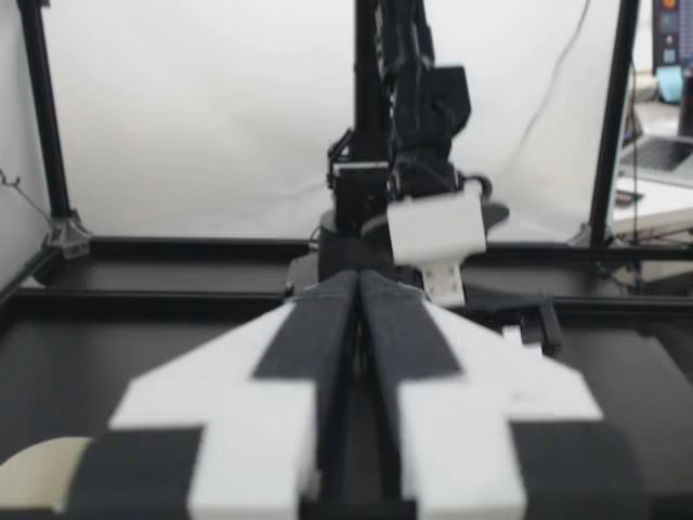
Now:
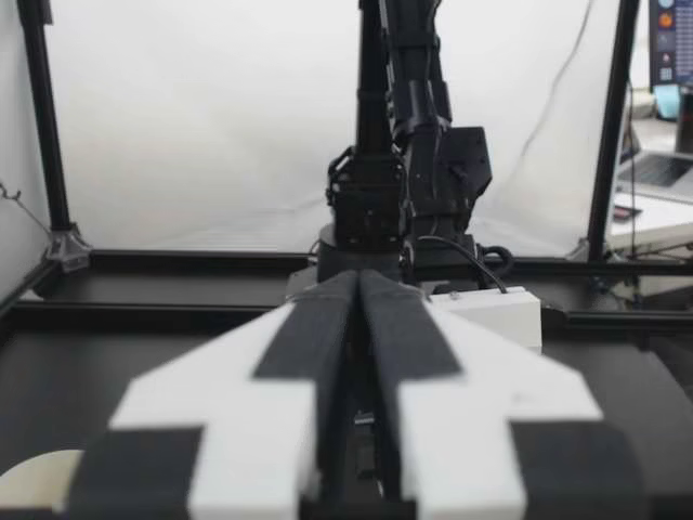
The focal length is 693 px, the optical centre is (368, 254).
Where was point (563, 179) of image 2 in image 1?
[565, 164]
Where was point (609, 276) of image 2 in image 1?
[610, 262]
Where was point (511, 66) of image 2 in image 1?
[513, 50]
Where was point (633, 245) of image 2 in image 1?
[636, 230]
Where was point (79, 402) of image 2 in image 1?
[81, 390]
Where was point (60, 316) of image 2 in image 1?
[61, 304]
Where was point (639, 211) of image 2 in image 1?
[641, 196]
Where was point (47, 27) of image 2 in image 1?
[44, 10]
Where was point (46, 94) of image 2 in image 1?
[44, 80]
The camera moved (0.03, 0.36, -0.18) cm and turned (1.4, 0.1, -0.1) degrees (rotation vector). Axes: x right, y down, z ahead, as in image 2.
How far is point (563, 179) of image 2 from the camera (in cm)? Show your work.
Match in image 1: (565, 164)
Lens distortion: small
Without the rotation = (565, 164) rotated by (-1.4, -0.1, 0.1) degrees = (563, 182)
Disparity in y = 182 - 179 = 3 px, too small to triangulate
Depth by eye ≈ 90.6 cm
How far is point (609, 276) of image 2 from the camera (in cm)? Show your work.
Match in image 1: (610, 262)
Lens distortion: small
Without the rotation = (610, 262) rotated by (-1.4, -0.1, 0.1) degrees = (609, 279)
Disparity in y = 279 - 276 = 3 px, too small to triangulate
Depth by eye ≈ 83.8 cm
